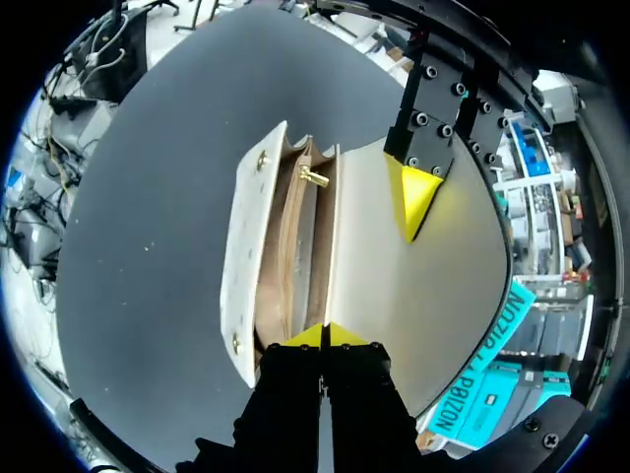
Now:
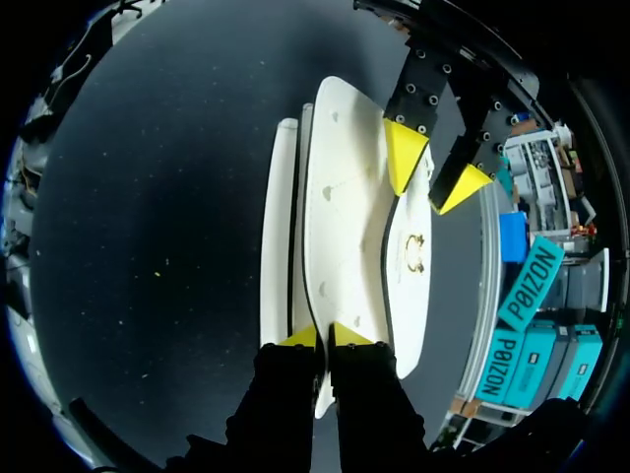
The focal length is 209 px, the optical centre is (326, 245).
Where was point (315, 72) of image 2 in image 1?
[267, 128]
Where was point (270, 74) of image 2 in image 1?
[231, 132]
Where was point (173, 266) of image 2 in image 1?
[156, 247]
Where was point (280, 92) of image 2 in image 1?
[234, 147]
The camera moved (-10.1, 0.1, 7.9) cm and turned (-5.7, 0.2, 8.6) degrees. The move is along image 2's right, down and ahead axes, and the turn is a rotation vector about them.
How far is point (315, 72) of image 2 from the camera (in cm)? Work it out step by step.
Same point in image 1: (267, 128)
Lens distortion: too large to triangulate
Depth: about 16.2 cm
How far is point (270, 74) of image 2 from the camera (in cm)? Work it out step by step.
Same point in image 1: (231, 132)
Lens distortion: too large to triangulate
Depth: about 13.6 cm
